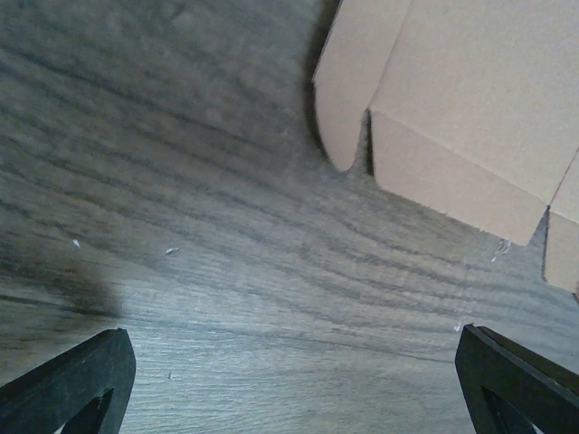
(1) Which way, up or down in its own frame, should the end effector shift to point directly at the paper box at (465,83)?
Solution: up
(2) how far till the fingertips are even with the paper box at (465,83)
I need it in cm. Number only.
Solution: 10.1
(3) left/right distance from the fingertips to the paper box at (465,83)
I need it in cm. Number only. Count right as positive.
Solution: 7.8
